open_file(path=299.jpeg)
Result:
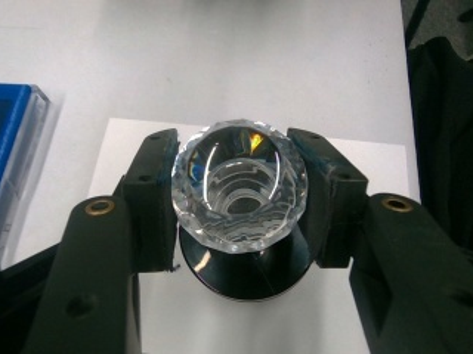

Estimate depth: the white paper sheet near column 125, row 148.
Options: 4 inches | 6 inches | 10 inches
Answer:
6 inches
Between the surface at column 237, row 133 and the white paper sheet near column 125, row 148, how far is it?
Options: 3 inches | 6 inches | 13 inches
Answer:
3 inches
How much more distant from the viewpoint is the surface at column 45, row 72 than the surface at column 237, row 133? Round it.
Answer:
3 inches
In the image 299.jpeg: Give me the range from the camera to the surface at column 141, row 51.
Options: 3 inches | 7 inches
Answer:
7 inches
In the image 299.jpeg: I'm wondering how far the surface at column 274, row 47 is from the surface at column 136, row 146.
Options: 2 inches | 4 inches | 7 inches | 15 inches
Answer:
4 inches
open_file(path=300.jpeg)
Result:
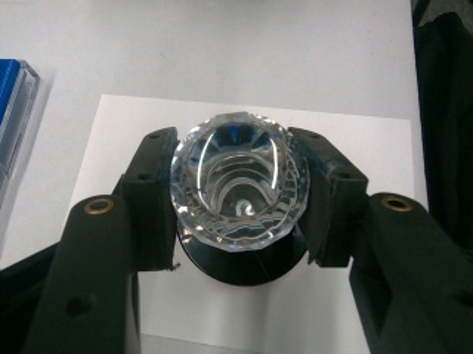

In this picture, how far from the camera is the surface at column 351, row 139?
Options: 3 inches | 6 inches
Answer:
6 inches
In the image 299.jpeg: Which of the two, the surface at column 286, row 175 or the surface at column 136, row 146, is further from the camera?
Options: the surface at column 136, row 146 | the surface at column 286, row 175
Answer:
the surface at column 136, row 146
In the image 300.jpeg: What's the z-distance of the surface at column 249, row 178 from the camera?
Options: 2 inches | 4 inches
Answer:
4 inches
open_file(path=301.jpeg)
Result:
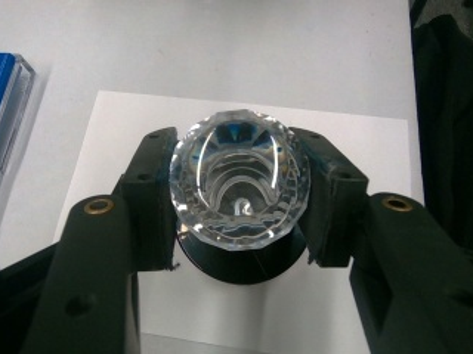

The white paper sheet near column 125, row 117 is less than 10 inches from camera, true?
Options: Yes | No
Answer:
Yes
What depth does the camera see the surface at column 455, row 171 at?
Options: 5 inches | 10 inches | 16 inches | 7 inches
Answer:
7 inches
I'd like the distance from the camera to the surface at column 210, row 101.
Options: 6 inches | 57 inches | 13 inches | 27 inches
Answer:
6 inches
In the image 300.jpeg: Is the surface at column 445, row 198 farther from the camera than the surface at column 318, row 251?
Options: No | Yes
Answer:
Yes
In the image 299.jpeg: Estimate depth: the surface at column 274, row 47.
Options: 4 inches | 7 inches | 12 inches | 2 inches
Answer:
7 inches
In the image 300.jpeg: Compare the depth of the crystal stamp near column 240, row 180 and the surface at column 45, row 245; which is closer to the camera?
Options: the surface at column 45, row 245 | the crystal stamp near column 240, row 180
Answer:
the crystal stamp near column 240, row 180
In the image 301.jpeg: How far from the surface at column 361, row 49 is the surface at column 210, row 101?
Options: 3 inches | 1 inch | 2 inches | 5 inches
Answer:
3 inches
